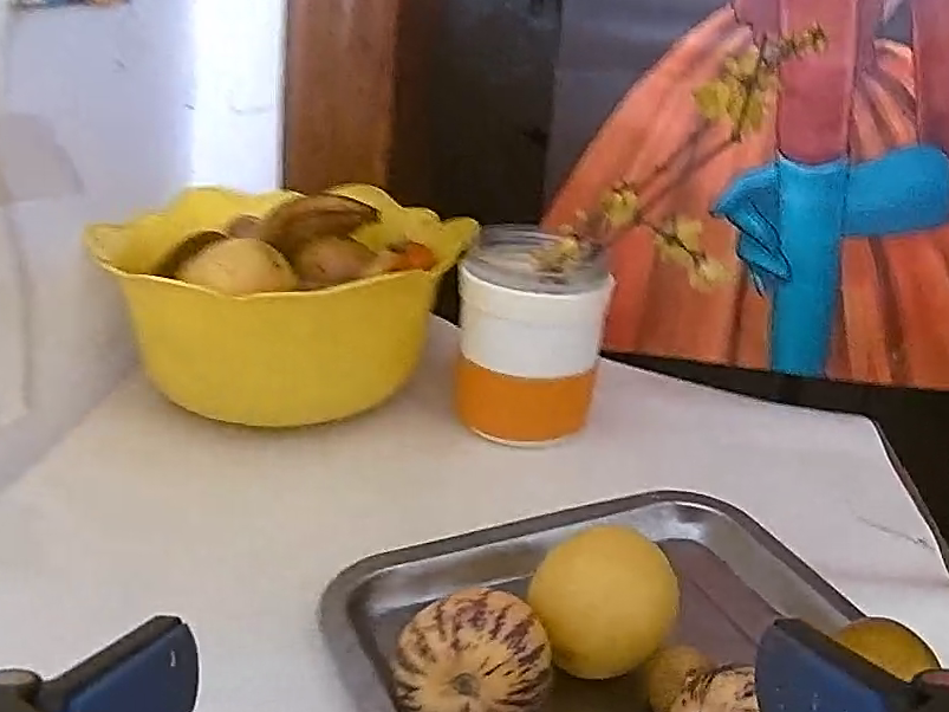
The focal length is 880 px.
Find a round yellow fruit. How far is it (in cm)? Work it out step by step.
Position in the image: (603, 600)
Endpoints: (574, 534), (639, 668)
Apparent size = √((639 - 574)² + (668 - 534)²) = 149 px
Real size ≈ 5.4 cm
Depth = focal length · real size / apparent size = 880 · 5.4 / 149 = 31.9 cm
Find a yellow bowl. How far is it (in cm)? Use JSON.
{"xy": [281, 334], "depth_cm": 40.4}
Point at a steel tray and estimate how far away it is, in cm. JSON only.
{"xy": [766, 552], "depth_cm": 36.7}
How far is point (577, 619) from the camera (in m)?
0.294
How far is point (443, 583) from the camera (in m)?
0.355
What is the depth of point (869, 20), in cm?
67.3
